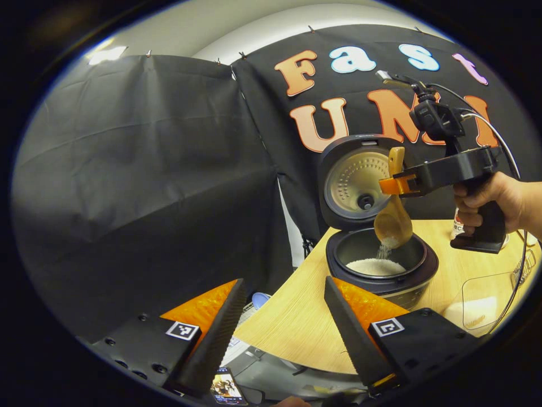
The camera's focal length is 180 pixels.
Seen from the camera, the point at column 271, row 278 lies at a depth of 118.7 centimeters.
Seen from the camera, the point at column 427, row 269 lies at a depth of 19.9 centimeters.
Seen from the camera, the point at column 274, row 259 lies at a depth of 118.5 centimeters.
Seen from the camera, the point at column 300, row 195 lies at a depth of 110.5 centimeters.
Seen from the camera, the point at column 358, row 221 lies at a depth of 39.4 centimeters.
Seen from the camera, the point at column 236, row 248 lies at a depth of 86.5 centimeters.
